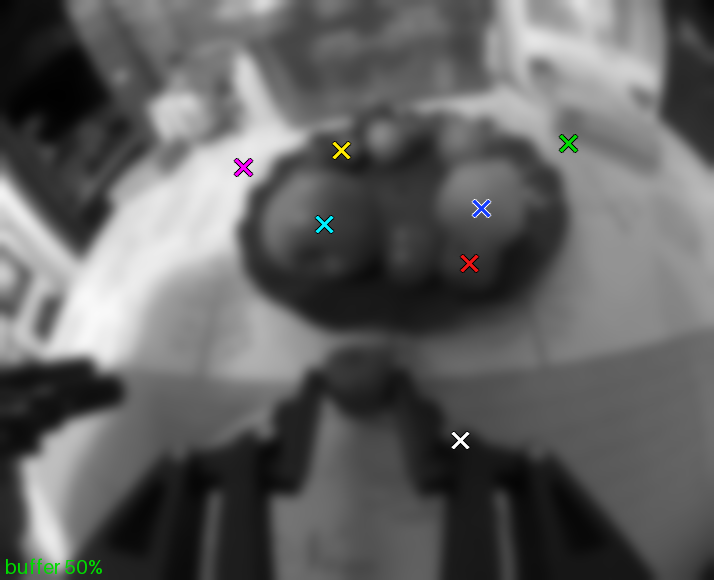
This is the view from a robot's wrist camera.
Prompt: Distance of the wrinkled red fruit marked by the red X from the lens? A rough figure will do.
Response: 126mm

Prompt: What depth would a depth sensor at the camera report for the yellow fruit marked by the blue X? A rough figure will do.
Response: 132mm

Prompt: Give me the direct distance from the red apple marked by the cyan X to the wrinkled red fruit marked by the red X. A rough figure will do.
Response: 69mm

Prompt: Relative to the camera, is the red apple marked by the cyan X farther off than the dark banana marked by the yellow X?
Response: no

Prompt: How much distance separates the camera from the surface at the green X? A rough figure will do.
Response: 215mm

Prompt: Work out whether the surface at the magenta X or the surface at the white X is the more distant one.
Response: the surface at the magenta X

